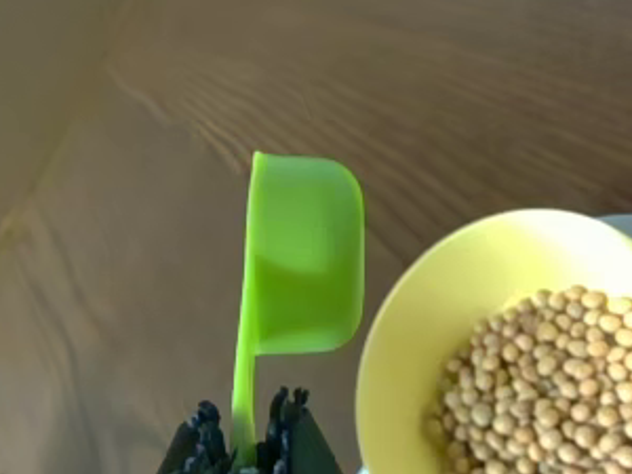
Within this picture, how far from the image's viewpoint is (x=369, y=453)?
252 millimetres

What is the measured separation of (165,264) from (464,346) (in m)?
0.338

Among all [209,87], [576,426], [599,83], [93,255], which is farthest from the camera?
[93,255]

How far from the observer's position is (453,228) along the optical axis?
37.0 centimetres

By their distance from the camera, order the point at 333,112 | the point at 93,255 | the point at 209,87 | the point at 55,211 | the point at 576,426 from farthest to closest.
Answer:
the point at 55,211, the point at 93,255, the point at 209,87, the point at 333,112, the point at 576,426

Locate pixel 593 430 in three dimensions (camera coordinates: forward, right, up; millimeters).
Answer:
(235, 88, -63)

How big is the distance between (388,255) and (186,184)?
25.2 cm

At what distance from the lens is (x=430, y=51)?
1.417 feet

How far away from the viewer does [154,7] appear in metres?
0.800

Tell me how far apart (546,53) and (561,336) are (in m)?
0.175

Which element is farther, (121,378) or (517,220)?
(121,378)

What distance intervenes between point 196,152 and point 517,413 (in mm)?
412

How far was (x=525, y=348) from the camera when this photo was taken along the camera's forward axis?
262mm

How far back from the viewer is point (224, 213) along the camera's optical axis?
1.734 feet

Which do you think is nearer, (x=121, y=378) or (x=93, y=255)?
(x=121, y=378)

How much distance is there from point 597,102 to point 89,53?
692mm

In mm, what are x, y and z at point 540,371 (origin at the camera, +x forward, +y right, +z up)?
(254, 78, -47)

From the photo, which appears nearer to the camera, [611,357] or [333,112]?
[611,357]

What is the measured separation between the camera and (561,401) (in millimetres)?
244

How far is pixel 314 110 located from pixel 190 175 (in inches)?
5.78

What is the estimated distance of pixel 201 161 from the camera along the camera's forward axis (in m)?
0.584

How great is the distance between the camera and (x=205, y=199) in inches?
21.84

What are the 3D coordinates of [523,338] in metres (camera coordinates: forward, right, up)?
(0.264, 0.075, -0.037)
